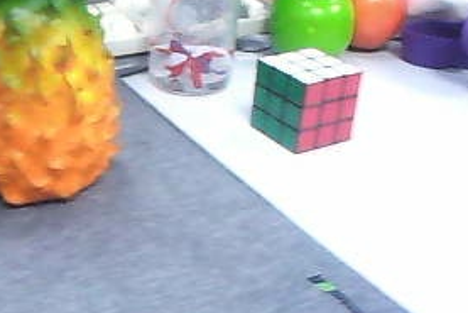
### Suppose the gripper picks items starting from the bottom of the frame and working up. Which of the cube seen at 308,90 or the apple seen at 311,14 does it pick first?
the cube

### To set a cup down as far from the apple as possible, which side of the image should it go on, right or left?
left

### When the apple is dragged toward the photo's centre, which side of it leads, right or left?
left

